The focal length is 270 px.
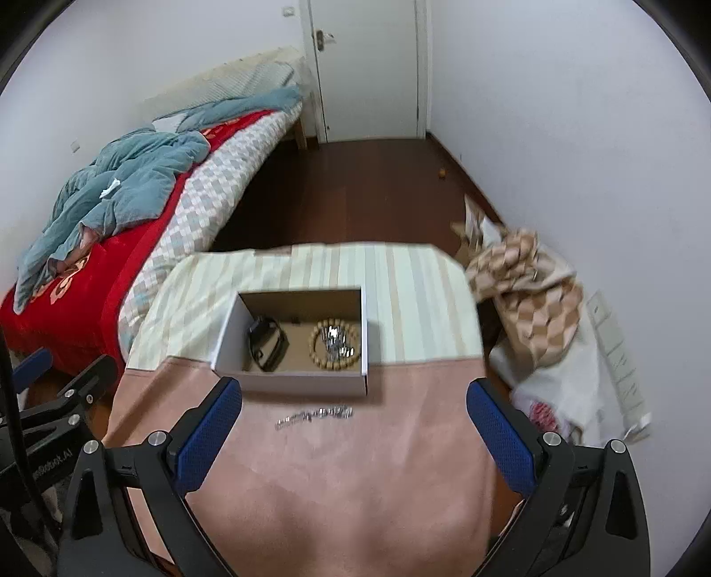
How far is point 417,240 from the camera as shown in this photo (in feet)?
3.871

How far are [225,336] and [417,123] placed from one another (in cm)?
235.0

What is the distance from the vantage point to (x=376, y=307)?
40.8 cm

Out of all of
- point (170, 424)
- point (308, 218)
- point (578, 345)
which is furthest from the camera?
point (308, 218)

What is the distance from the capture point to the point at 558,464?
0.050m

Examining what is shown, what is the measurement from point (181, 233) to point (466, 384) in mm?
680

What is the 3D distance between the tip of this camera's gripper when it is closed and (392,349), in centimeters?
24.1

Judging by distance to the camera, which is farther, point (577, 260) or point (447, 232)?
point (447, 232)

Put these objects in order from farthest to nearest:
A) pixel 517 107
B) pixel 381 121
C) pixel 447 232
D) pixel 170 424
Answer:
pixel 381 121, pixel 447 232, pixel 517 107, pixel 170 424

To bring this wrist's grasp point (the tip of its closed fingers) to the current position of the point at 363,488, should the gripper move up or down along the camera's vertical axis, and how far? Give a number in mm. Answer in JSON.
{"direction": "down", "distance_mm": 172}

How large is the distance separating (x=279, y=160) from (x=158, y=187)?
4.960 ft

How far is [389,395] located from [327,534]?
0.618ft

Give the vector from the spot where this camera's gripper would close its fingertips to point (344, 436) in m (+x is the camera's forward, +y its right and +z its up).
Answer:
(0.165, -0.011, -0.122)

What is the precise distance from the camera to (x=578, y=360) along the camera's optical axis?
550mm

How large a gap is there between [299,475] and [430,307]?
0.957 ft

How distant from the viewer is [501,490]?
53.6 centimetres

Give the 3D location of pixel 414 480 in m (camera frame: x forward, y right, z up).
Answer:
(0.254, 0.068, -0.201)

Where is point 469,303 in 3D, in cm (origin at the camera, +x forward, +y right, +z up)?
(39.1, 17.6, -0.3)

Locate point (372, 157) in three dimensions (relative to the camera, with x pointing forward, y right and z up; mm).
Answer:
(1785, 138, 1042)

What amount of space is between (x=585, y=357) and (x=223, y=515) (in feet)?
2.829

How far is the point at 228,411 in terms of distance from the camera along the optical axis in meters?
0.094

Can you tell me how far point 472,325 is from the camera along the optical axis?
0.374 meters

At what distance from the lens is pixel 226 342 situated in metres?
0.315

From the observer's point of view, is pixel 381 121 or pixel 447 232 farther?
pixel 381 121

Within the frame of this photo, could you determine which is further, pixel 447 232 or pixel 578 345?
pixel 447 232

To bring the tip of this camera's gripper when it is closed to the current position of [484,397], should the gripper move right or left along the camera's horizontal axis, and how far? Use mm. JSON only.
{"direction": "right", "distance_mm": 48}

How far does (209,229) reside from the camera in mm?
626
